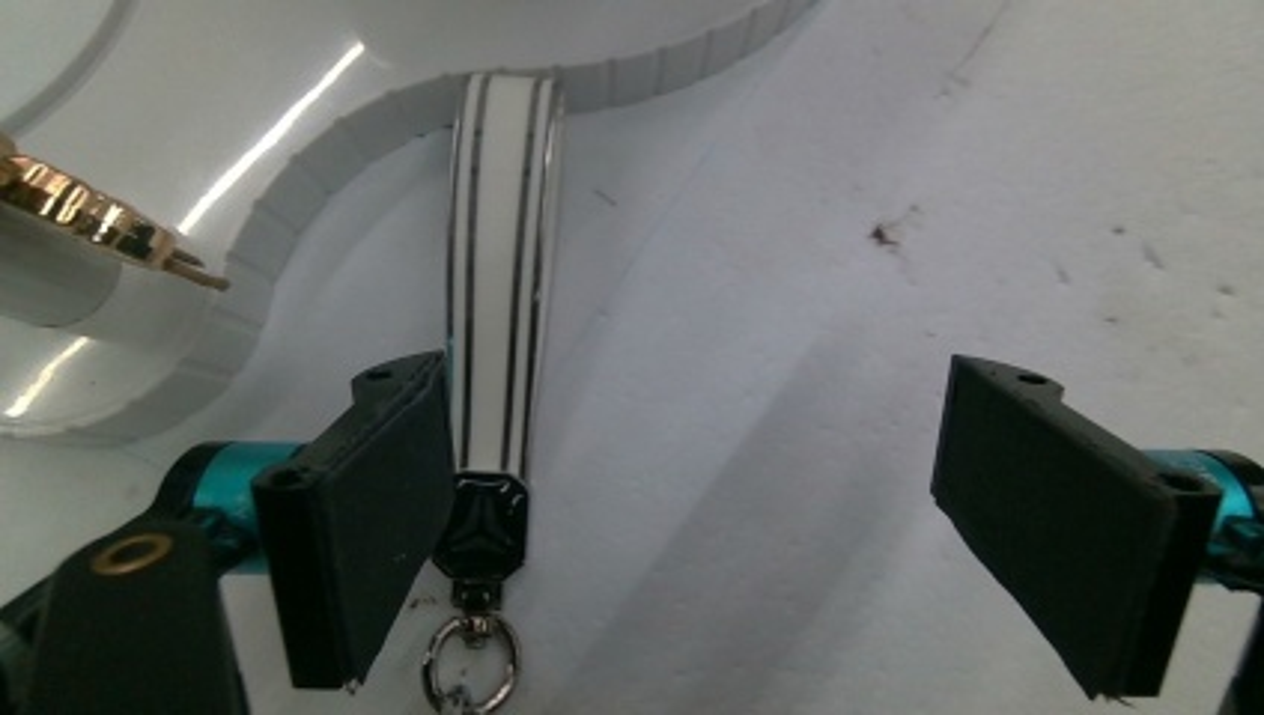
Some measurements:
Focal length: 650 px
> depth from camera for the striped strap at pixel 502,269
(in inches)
It's 4.5in away.
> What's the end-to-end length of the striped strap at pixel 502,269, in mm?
Roughly 73mm.
